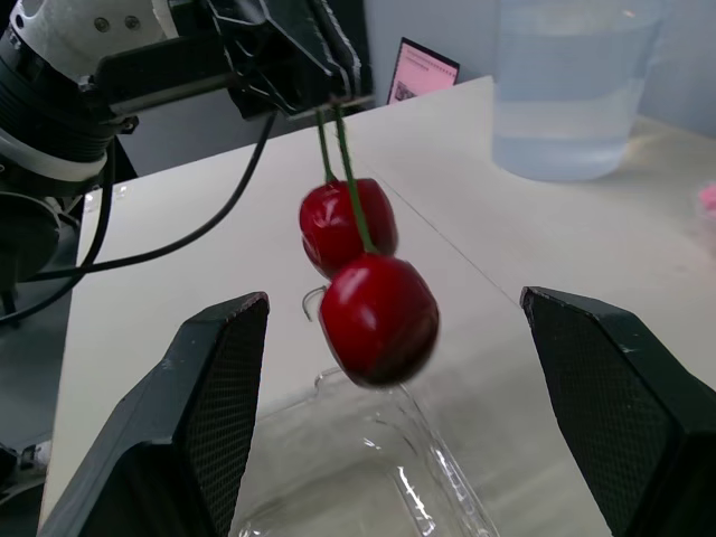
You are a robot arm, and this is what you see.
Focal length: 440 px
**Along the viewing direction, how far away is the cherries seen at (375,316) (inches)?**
About 3.4 in.

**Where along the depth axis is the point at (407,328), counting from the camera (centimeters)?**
The depth is 8.7 cm.

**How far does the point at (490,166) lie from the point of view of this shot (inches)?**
Around 22.3 in.

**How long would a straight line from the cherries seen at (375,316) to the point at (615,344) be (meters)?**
0.041 m

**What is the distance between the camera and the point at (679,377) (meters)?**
The point at (679,377) sits about 0.061 m away.

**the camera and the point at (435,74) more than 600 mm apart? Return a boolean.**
true

